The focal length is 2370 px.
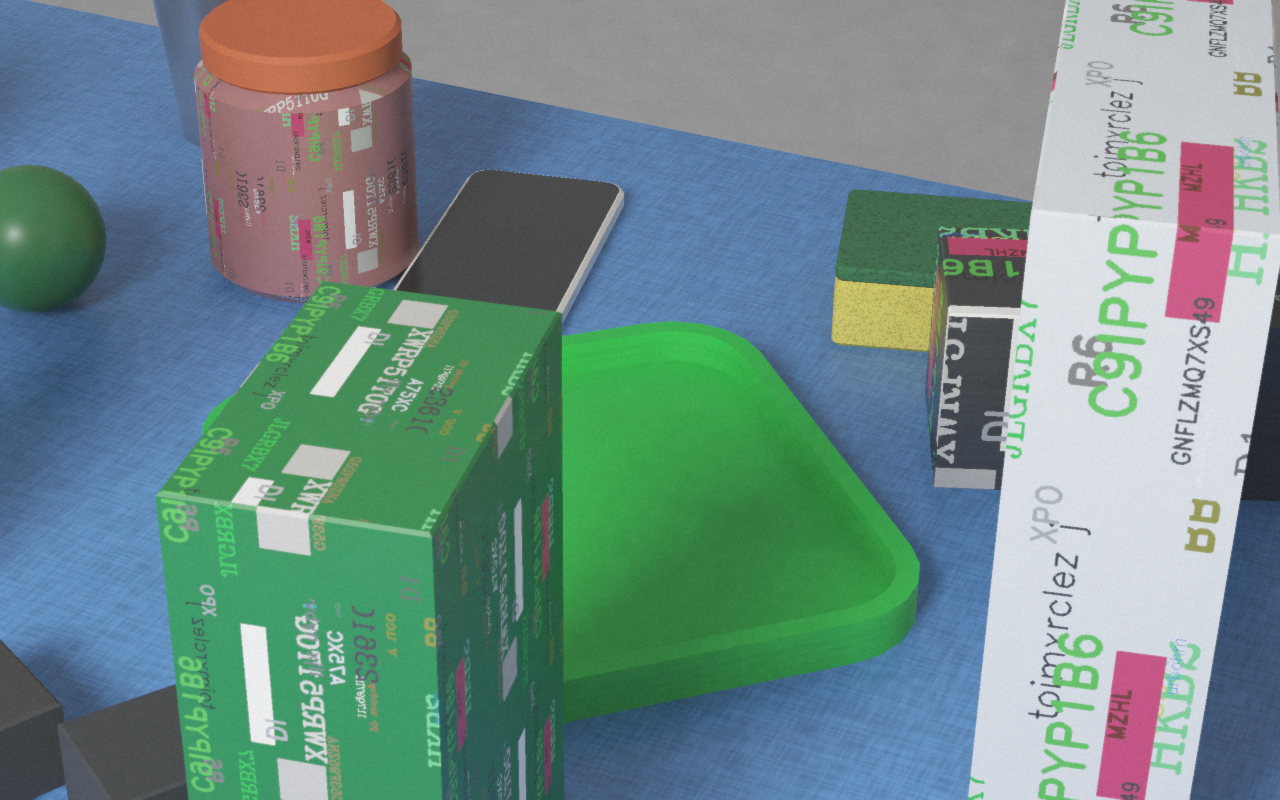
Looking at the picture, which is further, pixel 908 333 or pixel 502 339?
pixel 908 333

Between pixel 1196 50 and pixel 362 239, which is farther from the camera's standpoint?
pixel 362 239

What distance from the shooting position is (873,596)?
2.496 feet

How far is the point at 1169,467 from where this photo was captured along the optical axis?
55.0cm

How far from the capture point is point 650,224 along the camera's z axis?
39.14 inches

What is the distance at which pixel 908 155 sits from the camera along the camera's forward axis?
272.2 cm

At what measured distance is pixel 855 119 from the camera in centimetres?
280.7

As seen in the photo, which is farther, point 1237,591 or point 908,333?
point 908,333

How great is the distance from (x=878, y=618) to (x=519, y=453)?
214 mm

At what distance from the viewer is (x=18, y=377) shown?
34.61 inches

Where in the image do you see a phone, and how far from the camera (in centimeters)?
(516, 240), 96.2 centimeters

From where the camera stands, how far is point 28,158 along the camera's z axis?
3.420 ft

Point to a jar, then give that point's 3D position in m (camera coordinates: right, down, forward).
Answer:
(307, 144), at (-0.125, -0.096, 0.890)

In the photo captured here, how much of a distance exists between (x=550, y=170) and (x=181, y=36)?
16.9 centimetres

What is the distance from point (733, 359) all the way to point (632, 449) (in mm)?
63

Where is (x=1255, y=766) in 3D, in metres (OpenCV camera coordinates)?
(0.180, 0.107, 0.695)

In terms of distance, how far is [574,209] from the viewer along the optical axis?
98.7cm

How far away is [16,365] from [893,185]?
0.380m

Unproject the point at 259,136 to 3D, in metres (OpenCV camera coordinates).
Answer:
(-0.143, -0.099, 0.890)
